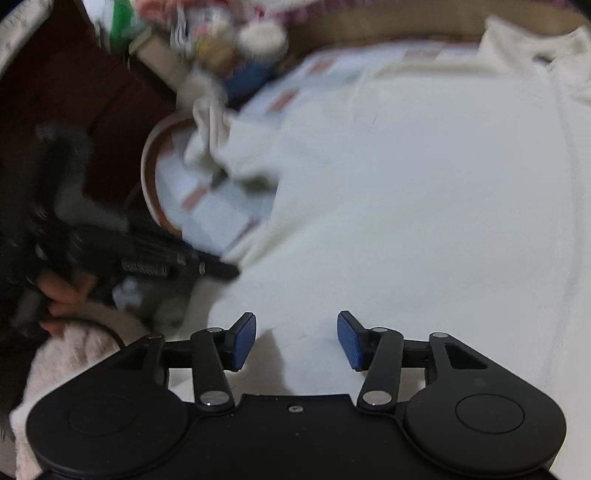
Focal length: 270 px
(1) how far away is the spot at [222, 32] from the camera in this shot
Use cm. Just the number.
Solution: 49.5
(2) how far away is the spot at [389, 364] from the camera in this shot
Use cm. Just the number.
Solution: 7.2
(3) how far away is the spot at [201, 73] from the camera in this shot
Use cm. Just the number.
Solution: 51.6
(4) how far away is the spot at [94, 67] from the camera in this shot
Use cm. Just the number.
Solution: 36.3
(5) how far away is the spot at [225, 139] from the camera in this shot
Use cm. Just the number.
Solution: 36.5
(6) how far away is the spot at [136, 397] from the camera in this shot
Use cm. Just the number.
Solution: 5.1
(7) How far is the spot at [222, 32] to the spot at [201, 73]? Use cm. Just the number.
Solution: 13.0
